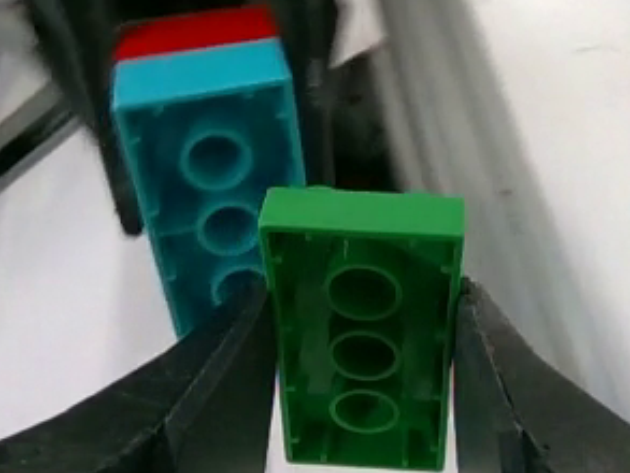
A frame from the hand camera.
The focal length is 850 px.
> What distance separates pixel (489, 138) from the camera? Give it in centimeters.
Approx. 52.8 centimeters.
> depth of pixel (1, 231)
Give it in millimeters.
Approx. 955 millimeters.
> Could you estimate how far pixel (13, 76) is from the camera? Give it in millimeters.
Approx. 1186 millimeters.
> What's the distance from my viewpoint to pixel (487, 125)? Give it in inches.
Approx. 21.1 inches.
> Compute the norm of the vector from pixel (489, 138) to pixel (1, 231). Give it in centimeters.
Approx. 62.4 centimeters.
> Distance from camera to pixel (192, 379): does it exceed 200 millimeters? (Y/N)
N.
